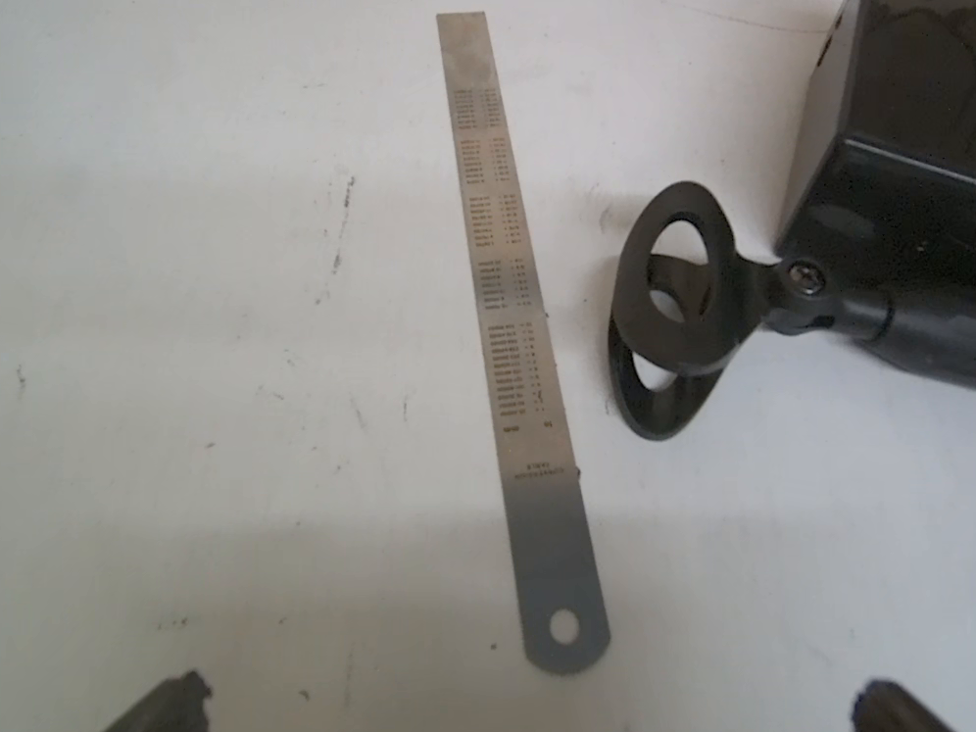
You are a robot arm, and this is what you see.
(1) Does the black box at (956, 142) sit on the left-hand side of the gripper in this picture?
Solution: no
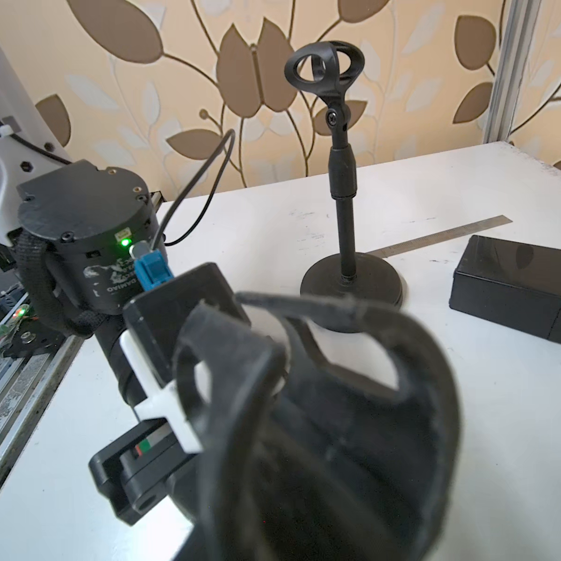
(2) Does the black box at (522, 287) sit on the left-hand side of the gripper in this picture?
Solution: no
